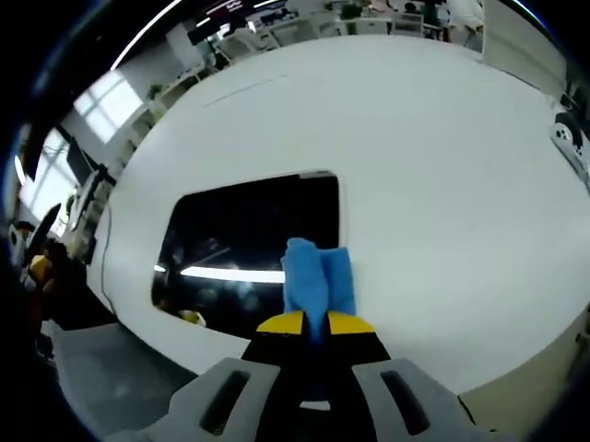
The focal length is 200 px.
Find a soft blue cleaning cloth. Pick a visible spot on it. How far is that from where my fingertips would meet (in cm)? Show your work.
Where the fingertips would meet: at (321, 305), depth ≈ 12.8 cm
Soft blue cleaning cloth: at (318, 275), depth ≈ 10.9 cm
Forward = object depth - fingertip depth = 10.9 - 12.8 = -1.9 cm
Right of the fingertips ≈ -0.4 cm
Down from the fingertips ≈ -2.7 cm
Straight-line distance = √(forward² + right² + down²) = √((-1.9)² + (-0.4)² + (-2.7)²) = 3.3 cm
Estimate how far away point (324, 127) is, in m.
0.227
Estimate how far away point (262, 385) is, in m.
0.045
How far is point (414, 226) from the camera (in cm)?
14.2
